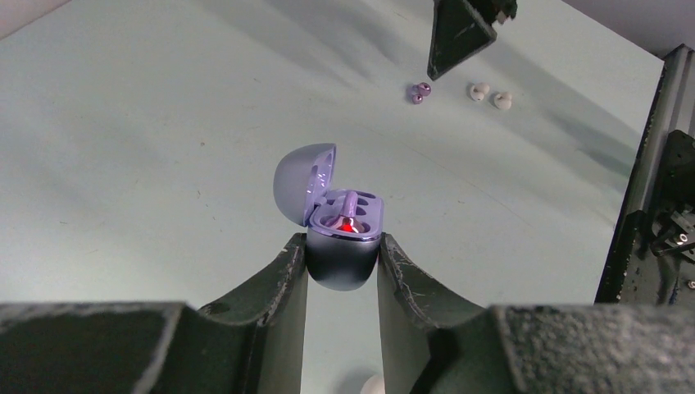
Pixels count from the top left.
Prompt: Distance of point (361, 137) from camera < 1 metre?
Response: yes

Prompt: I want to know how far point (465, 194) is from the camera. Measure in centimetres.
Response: Close to 41.5 centimetres.

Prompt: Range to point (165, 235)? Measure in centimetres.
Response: Around 33.5 centimetres.

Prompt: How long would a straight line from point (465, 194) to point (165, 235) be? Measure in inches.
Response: Approximately 12.8 inches.

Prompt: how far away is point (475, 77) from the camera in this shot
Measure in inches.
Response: It's roughly 19.4 inches from the lens.

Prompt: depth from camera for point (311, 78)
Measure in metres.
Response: I'd estimate 0.438 metres.

